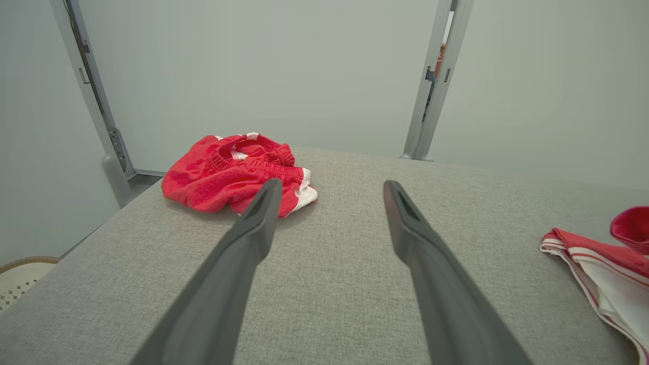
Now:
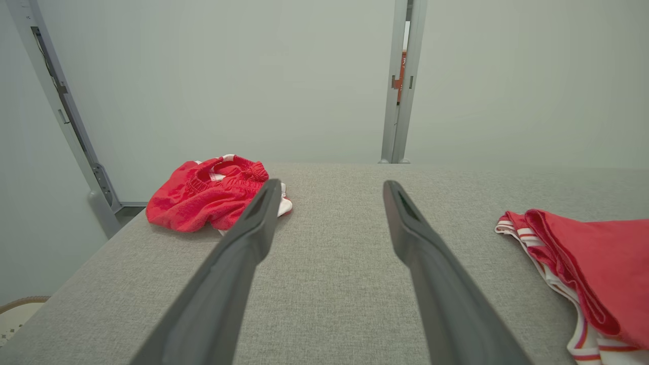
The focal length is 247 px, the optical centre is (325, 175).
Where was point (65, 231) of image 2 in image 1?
[77, 193]
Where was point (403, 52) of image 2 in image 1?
[442, 46]
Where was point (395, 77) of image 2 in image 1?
[431, 68]
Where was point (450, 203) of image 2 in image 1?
[489, 211]
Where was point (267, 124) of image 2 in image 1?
[290, 105]
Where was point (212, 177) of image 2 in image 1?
[233, 155]
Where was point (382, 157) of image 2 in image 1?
[404, 151]
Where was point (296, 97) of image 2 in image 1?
[323, 79]
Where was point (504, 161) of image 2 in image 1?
[533, 170]
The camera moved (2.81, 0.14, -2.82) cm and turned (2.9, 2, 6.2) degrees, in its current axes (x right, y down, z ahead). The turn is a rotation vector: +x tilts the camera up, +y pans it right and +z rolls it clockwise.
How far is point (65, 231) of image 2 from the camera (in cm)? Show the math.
In image 1: (77, 193)
Lens distortion: too large to triangulate
Depth by eye ≈ 55.8 cm
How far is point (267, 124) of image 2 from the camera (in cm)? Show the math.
In image 1: (290, 105)
Lens distortion: small
Without the rotation = (290, 105) rotated by (-2.9, -2, -6.2) degrees = (275, 123)
Shift in x = 275 − 267 = 8 px, too small to triangulate
Depth by eye ≈ 76.0 cm
